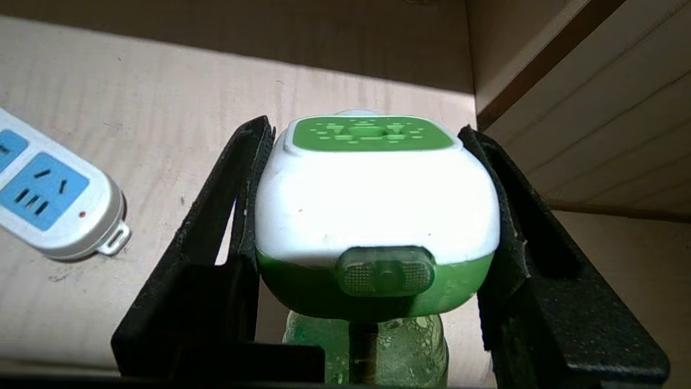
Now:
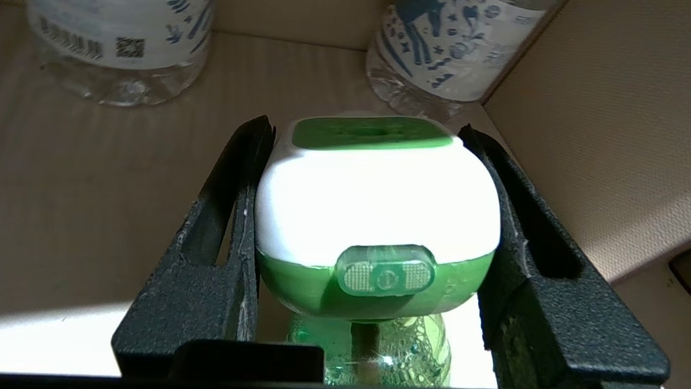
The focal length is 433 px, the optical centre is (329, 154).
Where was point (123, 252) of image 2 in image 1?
[216, 31]
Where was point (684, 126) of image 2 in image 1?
[525, 13]
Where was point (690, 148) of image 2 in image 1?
[523, 26]
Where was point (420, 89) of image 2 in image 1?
out of view
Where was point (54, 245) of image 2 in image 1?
[190, 23]
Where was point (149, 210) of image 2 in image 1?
[230, 17]
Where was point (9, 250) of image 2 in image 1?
[173, 21]
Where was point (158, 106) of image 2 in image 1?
out of view
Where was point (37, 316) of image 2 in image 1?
[181, 46]
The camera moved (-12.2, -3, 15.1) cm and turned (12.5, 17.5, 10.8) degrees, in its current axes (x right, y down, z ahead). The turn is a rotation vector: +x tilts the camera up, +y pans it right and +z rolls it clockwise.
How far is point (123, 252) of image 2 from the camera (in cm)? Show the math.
Match in image 1: (216, 31)
Lens distortion: small
Corrected for the turn = (216, 31) rotated by (-12.5, -17.5, -10.8) degrees = (49, 157)
Shift in y = 157 - 252 = -95 px
Pixels from centre = 157 - 154 = 3 px
Depth = (focal length × move down - pixels from centre × move ahead) / shift = (433 × (-3) - 3 × 15.1) / (-95) = (-1299 - 45.3) / (-95) = -1344.3 / (-95) = 14.2 cm
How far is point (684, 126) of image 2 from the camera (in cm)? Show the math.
Match in image 1: (525, 13)
Lens distortion: small
Corrected for the turn = (525, 13) rotated by (-12.5, -17.5, -10.8) degrees = (359, 100)
Shift in x = 359 - 684 = -325 px
Pixels from centre = 359 - 329 = 30 px
Depth = (focal length × move right - pixels from centre × move ahead) / shift = (433 × (-12.2) - 30 × 15.1) / (-325) = (-5282.6 - 453) / (-325) = -5735.6 / (-325) = 17.6 cm
